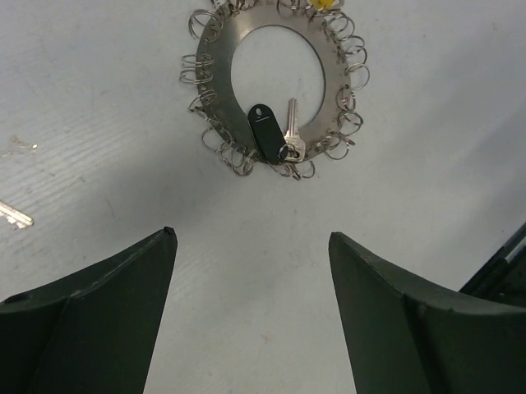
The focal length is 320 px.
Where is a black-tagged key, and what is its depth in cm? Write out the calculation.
Location: (269, 139)
Edge pixels: (255, 106), (280, 163)
Span in pixels = √((280 - 255)² + (163 - 106)²) = 62 px
Actual span ≈ 4.9 cm
Depth = focal length · actual span / span in pixels = 320 · 4.9 / 62 = 25.3 cm
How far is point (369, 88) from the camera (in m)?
0.303
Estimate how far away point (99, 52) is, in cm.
21.1
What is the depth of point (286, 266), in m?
0.283
